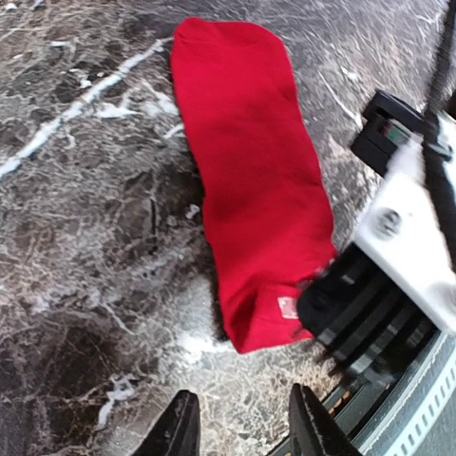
In this image, how far are the gripper's fingertips from the bundled bright red fabric sock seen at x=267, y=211?
(A) 20.2 centimeters
(B) 2.5 centimeters
(C) 10.1 centimeters
(D) 5.0 centimeters
C
